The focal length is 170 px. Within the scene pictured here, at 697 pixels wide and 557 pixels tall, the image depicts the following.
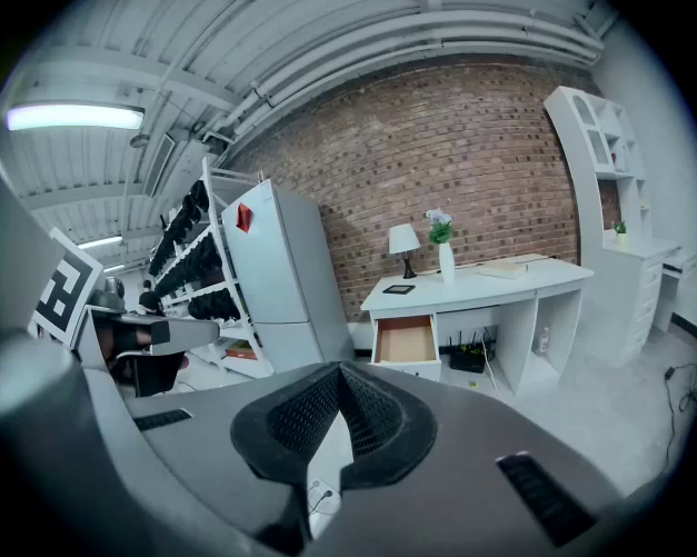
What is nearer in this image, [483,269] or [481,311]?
[483,269]

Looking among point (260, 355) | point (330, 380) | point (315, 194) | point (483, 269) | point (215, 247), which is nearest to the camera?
point (330, 380)

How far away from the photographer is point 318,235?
4.225 feet

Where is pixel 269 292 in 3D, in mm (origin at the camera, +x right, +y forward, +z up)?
(-503, 1011, -92)

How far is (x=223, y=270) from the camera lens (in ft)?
3.42

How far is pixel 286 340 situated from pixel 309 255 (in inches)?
24.05

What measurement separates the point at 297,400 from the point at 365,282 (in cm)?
139.8

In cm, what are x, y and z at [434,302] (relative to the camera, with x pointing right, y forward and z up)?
(37.4, 68.9, -10.7)

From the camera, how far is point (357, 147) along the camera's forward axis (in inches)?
46.49

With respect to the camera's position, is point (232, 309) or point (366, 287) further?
point (366, 287)

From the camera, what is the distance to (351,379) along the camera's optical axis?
91mm

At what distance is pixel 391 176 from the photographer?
1.17 m

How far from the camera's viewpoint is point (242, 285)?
3.574 feet

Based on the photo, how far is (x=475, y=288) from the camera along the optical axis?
0.70 metres

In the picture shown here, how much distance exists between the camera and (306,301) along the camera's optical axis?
1.01 metres

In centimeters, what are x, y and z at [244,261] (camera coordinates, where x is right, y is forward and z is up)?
(-70.8, 102.8, 11.4)

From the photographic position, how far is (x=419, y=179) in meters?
1.11

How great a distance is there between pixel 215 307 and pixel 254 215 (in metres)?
0.81

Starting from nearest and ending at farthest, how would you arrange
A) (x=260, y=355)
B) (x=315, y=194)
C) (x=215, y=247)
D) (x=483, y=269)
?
(x=483, y=269)
(x=215, y=247)
(x=260, y=355)
(x=315, y=194)

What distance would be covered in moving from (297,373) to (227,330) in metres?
1.71

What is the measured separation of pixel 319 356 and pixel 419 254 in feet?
3.41

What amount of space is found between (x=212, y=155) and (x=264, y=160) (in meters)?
0.72
